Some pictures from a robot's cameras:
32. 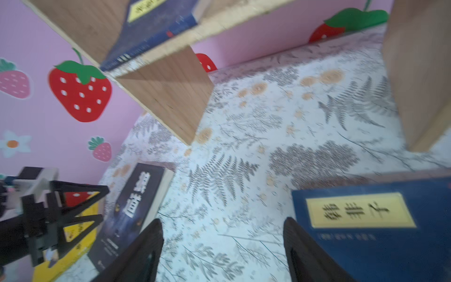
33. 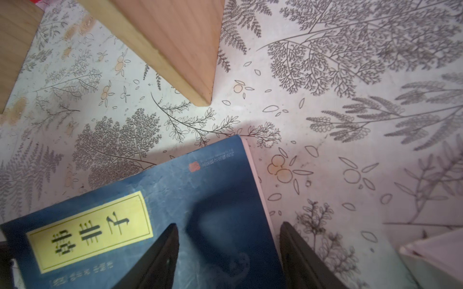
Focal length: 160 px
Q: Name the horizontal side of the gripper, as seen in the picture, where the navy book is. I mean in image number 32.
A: right
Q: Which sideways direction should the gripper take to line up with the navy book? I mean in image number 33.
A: left
